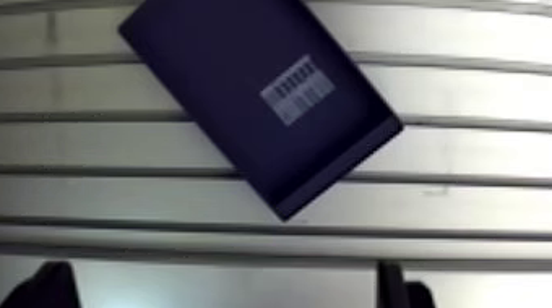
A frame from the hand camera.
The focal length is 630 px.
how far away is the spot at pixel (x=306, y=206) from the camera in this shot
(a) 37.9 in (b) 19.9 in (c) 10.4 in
b
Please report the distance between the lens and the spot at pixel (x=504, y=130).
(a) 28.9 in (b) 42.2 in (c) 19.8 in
c
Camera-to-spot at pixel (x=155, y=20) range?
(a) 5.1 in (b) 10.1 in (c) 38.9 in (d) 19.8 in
d
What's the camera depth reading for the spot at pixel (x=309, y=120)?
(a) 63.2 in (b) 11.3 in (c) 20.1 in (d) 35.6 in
c
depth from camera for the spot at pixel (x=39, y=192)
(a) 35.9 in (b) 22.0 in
b
